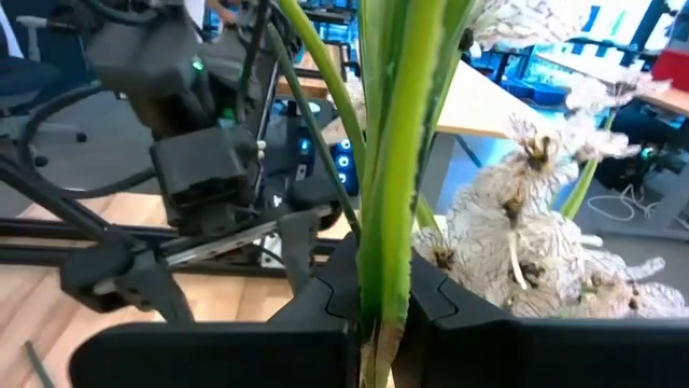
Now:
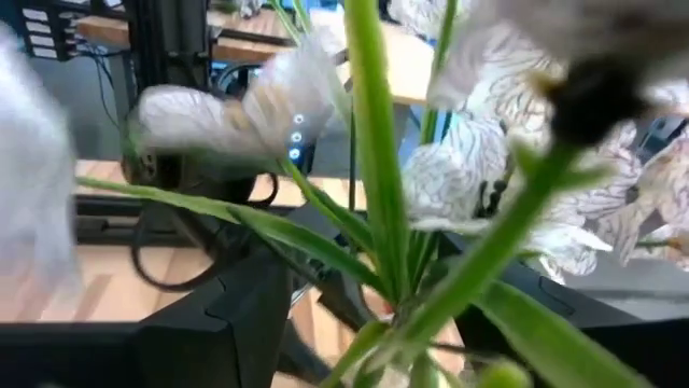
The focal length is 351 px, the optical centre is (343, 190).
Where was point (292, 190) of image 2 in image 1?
[346, 223]
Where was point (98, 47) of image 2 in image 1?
hidden
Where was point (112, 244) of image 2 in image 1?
[195, 272]
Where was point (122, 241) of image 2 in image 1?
[203, 271]
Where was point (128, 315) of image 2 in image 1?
hidden
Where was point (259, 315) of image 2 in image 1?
on the gripper
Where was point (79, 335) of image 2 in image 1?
on the gripper
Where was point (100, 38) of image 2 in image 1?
hidden
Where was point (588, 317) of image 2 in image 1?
on the gripper
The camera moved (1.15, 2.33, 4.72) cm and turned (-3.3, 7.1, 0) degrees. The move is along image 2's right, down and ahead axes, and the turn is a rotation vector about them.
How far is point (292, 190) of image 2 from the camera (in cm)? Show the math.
Match in image 1: (346, 223)
Lens distortion: small
Without the rotation = (346, 223) rotated by (3.3, -7.1, 0) degrees = (302, 203)
Disparity in y = 203 - 190 = 13 px
Pixels from centre = 203 - 190 = 13 px
Depth = (focal length × move down - pixels from centre × move ahead) / disparity = (351 × 2.33 - 13 × 4.72) / 13 = (817.83 - 61.36) / 13 = 756.47 / 13 = 58.2 cm
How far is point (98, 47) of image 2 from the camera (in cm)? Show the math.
Match in image 1: hidden, so can't triangulate
Estimated depth ≈ 128.3 cm
